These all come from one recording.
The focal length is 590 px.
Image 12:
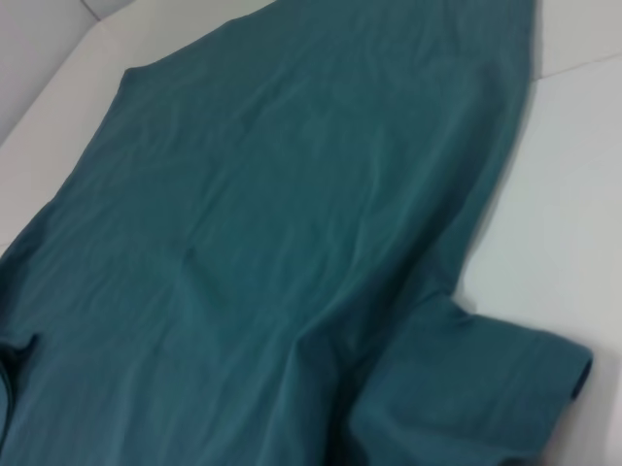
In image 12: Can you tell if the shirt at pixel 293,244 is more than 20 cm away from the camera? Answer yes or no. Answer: yes
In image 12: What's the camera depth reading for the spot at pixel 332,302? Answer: 31.8 cm from the camera.
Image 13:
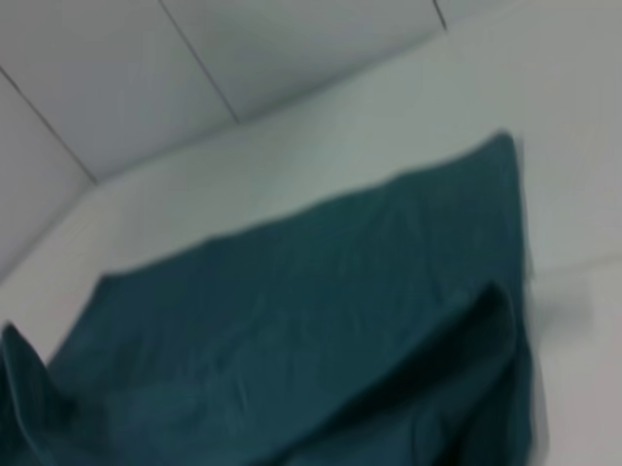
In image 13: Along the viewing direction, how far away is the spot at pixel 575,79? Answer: Looks like 57.2 cm.
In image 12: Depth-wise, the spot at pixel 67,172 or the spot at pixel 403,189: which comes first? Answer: Looks like the spot at pixel 403,189.
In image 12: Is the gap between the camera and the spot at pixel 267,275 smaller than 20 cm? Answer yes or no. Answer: no
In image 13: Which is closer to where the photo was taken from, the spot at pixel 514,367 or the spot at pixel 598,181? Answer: That's the spot at pixel 514,367.
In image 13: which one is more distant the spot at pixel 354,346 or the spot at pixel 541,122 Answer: The spot at pixel 541,122 is further.
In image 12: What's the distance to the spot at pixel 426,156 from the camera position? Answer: 35.8 cm, roughly.
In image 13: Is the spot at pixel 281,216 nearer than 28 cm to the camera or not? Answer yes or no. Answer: no
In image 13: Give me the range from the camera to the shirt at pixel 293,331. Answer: 47.0 cm, roughly.
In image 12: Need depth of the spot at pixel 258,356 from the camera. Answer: I'd estimate 32.6 cm.
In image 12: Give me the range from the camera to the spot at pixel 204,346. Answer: Somewhere near 35.7 cm.
